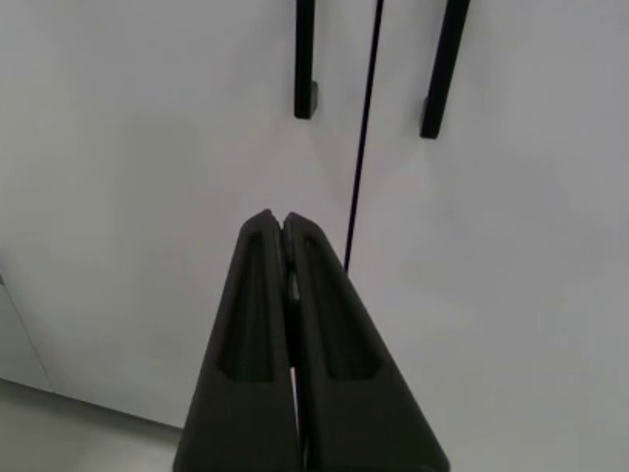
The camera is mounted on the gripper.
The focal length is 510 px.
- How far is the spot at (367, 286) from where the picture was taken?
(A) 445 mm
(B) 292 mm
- (A) 445 mm
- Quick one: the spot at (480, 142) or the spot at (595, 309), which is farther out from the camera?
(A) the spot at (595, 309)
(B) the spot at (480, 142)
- (A) the spot at (595, 309)
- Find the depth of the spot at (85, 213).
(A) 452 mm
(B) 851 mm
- (A) 452 mm
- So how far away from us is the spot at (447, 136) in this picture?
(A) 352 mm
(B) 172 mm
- (A) 352 mm
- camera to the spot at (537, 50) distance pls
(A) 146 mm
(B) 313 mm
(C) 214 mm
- (B) 313 mm
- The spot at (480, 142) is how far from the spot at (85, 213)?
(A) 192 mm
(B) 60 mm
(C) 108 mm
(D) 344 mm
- (D) 344 mm
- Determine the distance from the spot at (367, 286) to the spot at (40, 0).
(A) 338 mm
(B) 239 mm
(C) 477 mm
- (A) 338 mm
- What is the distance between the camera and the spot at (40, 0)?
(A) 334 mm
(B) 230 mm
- (A) 334 mm
